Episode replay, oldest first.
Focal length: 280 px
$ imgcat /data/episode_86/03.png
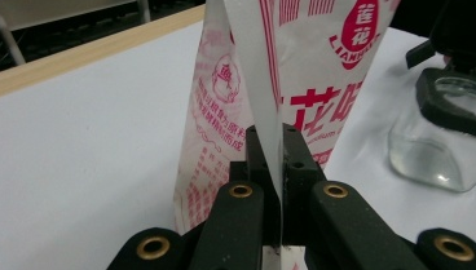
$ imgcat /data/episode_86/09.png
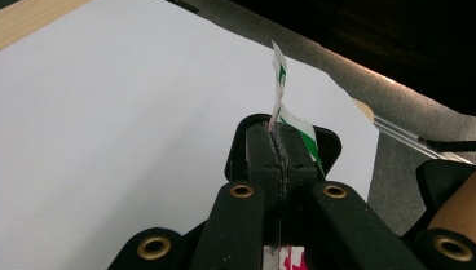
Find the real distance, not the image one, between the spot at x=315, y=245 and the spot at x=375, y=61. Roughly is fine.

1385mm

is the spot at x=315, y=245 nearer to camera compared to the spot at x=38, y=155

yes

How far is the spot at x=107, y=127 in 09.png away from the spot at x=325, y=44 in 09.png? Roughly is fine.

1238mm

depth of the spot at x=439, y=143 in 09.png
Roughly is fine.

1248mm

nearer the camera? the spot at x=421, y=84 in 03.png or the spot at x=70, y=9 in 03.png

the spot at x=421, y=84 in 03.png

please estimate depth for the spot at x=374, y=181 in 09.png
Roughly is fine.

1132mm

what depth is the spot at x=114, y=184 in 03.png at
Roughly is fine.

241mm

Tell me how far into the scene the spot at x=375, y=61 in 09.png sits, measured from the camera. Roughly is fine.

1259mm

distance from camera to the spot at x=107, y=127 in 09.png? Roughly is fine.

338mm

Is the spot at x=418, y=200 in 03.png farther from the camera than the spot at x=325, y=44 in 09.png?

no

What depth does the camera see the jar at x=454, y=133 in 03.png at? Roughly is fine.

209mm

